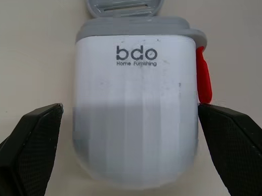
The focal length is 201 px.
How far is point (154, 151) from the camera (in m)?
0.084
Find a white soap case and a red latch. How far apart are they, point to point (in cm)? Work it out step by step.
White soap case: at (136, 119), depth ≈ 8.7 cm
Red latch: at (203, 82), depth ≈ 10.5 cm
Offset in the image plane ≈ 4.2 cm
Depth offset = 10.5 − 8.7 = 1.8 cm
Straight-line distance = √(offset in the image plane² + depth offset²) = √(4.2² + 1.8²) = 4.6 cm
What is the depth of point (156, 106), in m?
0.088
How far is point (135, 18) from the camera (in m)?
0.098
